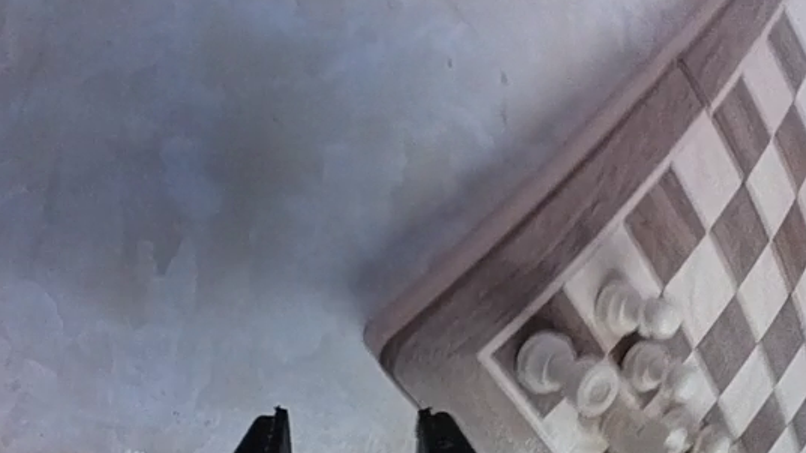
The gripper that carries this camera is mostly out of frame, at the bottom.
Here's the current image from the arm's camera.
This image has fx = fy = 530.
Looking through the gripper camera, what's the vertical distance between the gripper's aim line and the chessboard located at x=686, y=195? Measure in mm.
11 millimeters up.

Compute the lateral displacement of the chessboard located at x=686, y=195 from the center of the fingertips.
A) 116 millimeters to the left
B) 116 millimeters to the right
B) 116 millimeters to the right

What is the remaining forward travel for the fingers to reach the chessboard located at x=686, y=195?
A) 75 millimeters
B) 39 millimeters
A) 75 millimeters

